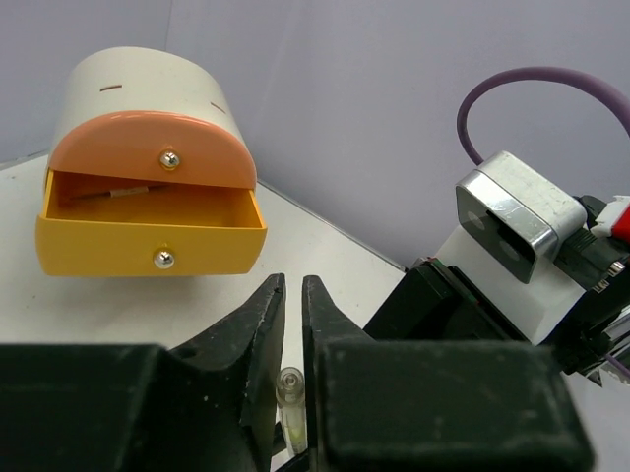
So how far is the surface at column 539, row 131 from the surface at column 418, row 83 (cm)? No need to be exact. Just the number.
20
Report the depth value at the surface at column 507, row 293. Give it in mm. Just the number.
168
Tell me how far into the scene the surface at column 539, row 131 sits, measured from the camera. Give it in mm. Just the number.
596
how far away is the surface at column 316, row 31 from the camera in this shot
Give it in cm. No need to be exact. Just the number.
66
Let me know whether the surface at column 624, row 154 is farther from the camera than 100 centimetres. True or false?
false
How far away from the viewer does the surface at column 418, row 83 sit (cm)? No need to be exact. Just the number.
64
